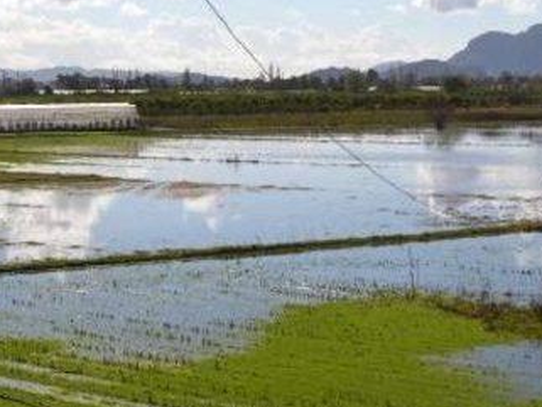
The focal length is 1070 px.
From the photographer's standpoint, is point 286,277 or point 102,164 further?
point 102,164

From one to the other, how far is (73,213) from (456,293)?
20.2 meters

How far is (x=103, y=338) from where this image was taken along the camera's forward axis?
20516 mm

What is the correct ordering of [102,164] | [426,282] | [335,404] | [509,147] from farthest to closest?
1. [509,147]
2. [102,164]
3. [426,282]
4. [335,404]

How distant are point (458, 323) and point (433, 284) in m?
4.63

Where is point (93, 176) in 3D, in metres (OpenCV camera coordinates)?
(-8.69, -1.31, 53.84)

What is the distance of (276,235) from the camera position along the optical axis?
35479 mm

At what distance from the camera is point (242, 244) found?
3333cm

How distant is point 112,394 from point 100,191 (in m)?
31.9

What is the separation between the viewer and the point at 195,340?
2032cm

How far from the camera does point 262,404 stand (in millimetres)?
15568

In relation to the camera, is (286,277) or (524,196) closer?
(286,277)

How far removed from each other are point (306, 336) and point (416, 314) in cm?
313

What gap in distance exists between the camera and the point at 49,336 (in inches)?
814

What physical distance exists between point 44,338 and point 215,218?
65.7 ft

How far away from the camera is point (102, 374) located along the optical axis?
17534mm

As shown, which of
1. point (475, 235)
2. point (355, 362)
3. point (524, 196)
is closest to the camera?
point (355, 362)

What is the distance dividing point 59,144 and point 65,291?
177 ft

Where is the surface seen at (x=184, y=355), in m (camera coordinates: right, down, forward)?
(-1.52, 2.69, 19.03)

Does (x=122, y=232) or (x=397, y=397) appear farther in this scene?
(x=122, y=232)

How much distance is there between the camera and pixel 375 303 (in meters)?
23.7

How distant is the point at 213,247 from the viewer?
32490 millimetres

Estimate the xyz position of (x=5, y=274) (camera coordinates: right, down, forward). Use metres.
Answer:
(-6.84, 1.85, 28.42)
